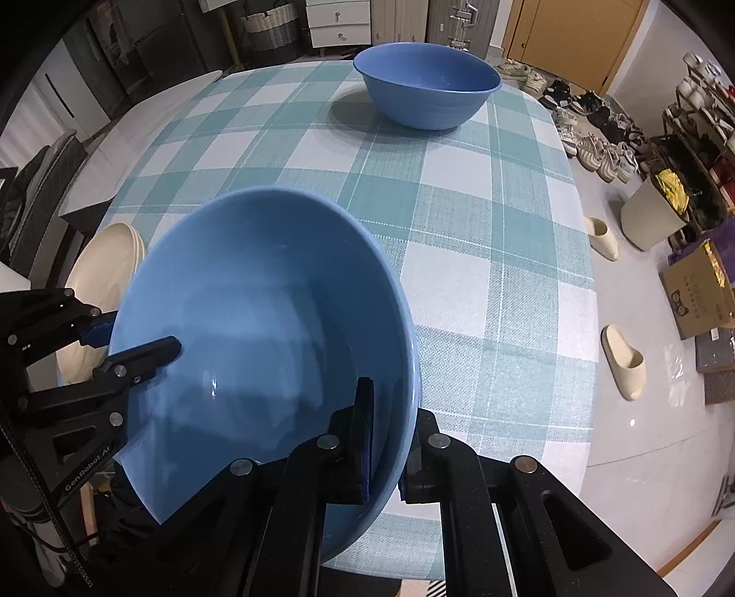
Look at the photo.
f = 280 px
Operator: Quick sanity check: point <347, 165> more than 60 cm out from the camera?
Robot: no
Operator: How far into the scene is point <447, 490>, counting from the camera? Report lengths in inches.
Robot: about 2.4 in
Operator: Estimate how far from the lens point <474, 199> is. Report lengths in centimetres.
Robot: about 26.0 cm
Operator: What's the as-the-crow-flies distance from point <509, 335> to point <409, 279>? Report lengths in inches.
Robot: about 3.8 in
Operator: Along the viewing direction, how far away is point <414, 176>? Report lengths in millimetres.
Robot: about 268 mm
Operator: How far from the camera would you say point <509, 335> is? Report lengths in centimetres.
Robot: about 22.0 cm
